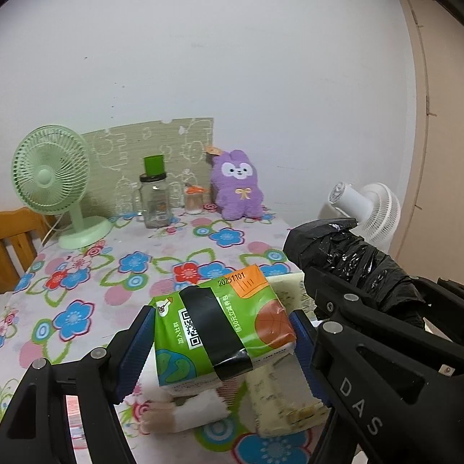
Is the purple plush toy too broad to fit between fingers with a 280 millimetres opening?
no
If the gripper picked up the green fan, would it bring it closer to the camera or farther from the camera to place it at the purple plush toy?
farther
The purple plush toy is the target. Which way does the green fan have to move in the image to reach it, right or left?
right
